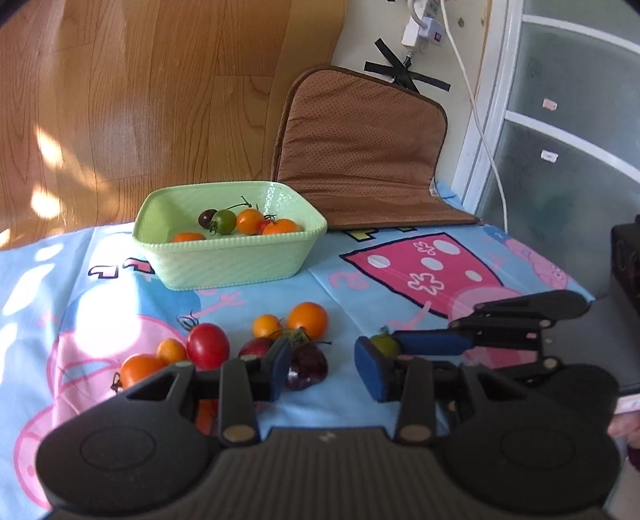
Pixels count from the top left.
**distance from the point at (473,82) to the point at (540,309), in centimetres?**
66 cm

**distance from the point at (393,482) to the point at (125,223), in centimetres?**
44 cm

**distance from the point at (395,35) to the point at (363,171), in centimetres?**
28 cm

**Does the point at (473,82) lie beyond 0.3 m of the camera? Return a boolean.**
true

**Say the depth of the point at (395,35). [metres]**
0.40 m

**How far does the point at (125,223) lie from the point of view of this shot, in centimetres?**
35 cm

